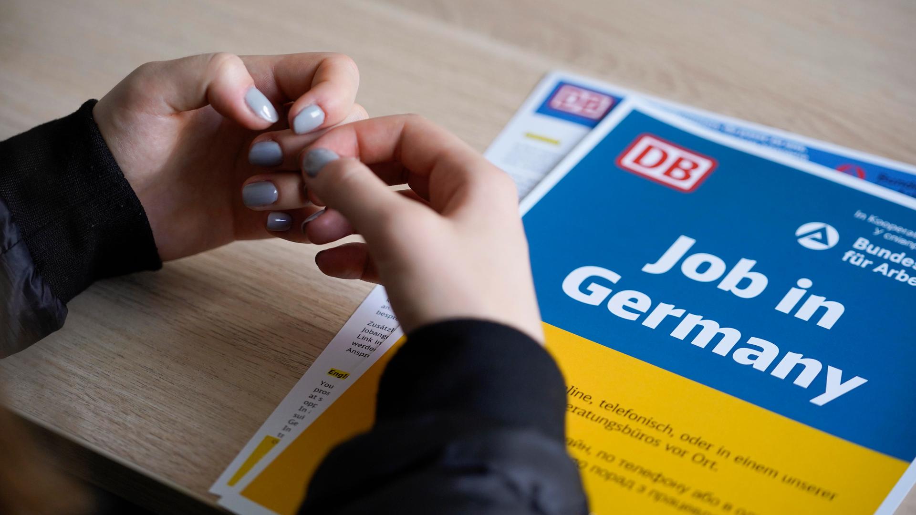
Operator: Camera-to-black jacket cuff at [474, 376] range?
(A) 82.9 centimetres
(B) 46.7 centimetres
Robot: (B)
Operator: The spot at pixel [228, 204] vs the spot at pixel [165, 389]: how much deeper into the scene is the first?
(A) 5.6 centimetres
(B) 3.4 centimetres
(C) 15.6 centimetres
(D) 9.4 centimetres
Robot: (D)
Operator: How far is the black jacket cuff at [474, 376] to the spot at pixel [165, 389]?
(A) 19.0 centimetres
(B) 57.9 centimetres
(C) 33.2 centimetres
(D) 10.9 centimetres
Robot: (A)
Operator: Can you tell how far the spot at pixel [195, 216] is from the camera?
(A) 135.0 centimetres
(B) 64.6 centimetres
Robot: (B)
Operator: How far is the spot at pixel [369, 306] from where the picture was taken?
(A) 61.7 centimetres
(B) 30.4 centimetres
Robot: (A)
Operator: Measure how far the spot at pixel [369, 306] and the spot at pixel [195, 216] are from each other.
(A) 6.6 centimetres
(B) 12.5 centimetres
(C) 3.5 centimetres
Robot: (B)
